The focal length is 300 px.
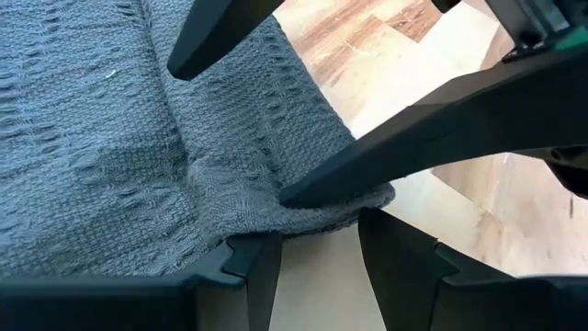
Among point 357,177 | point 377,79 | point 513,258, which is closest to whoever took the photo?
point 357,177

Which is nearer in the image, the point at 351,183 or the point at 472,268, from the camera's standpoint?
the point at 472,268

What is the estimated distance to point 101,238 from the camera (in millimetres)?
101

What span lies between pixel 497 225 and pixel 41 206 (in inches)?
7.33

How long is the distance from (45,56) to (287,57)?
111 millimetres

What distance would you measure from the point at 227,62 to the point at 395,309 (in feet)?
0.373

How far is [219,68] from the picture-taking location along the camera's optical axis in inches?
5.07

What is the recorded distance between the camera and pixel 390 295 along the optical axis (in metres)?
0.080

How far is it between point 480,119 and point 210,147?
87 mm

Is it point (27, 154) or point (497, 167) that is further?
point (497, 167)

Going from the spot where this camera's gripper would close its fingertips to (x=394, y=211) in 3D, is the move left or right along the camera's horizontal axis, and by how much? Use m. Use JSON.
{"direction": "right", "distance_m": 0.033}

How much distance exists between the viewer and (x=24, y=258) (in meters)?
0.095

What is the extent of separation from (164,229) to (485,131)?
10.3 cm

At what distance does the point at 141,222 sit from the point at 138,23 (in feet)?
0.356

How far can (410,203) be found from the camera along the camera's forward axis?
13.4 centimetres

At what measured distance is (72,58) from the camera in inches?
5.37

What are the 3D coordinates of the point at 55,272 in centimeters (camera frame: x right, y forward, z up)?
(-7.8, 9.6, -3.4)

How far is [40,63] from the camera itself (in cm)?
13.3

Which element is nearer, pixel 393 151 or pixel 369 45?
pixel 393 151

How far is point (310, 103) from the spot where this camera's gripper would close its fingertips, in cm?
4.8

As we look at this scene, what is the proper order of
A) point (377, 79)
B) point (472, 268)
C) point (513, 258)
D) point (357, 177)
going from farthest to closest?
point (377, 79)
point (513, 258)
point (357, 177)
point (472, 268)

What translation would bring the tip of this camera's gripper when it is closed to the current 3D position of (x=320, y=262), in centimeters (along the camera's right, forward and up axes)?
(-0.1, 0.2, -1.6)

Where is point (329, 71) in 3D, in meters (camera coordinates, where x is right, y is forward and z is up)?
(0.019, 0.172, 0.056)

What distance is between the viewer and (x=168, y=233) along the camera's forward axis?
4.11 inches

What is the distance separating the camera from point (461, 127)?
0.073 m

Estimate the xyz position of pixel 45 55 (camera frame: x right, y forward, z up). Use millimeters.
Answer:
(-116, 135, 52)

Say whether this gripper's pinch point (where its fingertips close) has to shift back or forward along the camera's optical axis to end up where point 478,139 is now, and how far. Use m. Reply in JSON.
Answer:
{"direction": "back", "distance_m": 0.037}
